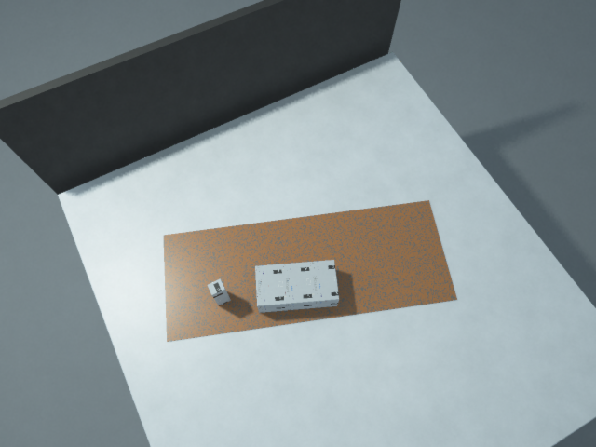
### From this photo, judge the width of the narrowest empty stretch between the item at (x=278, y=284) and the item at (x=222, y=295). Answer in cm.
about 6.1 cm

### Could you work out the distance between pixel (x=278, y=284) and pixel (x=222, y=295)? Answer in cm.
about 12.0 cm

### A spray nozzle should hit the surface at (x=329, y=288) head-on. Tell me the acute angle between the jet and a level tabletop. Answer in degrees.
about 90°

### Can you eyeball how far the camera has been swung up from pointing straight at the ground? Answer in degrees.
about 24°

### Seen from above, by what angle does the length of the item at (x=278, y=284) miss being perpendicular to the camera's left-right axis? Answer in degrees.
about 85°

